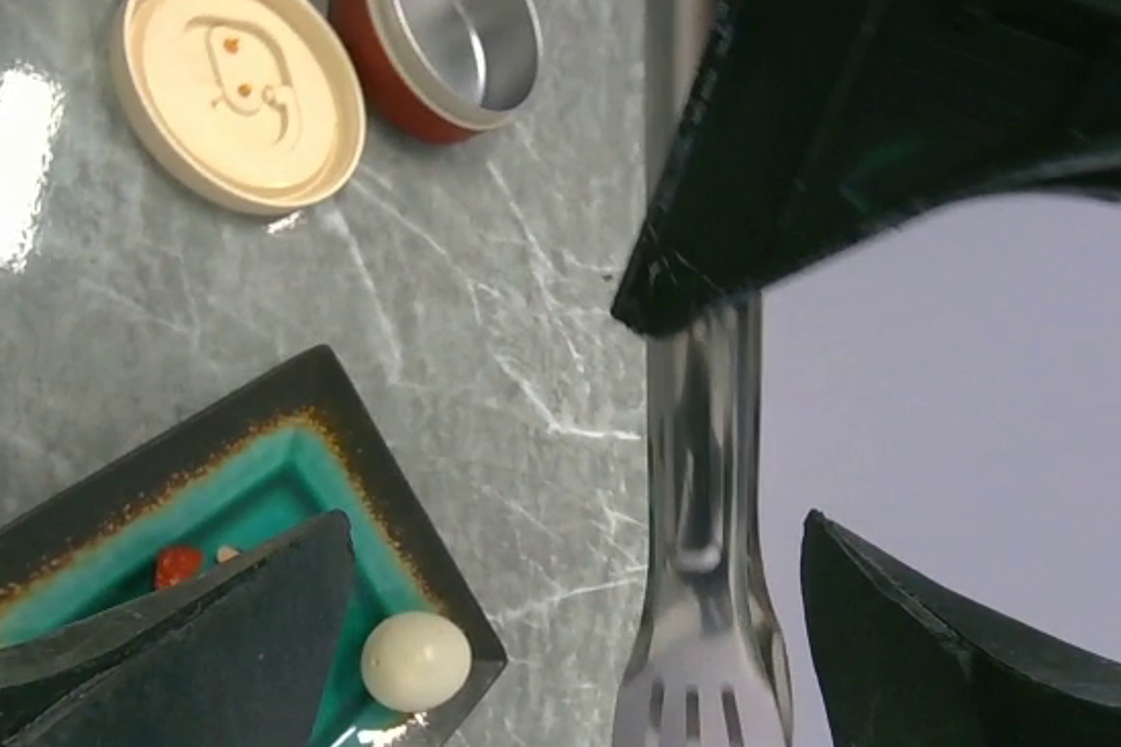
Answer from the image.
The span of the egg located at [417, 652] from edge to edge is two inches.
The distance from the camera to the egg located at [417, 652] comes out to fifteen inches.
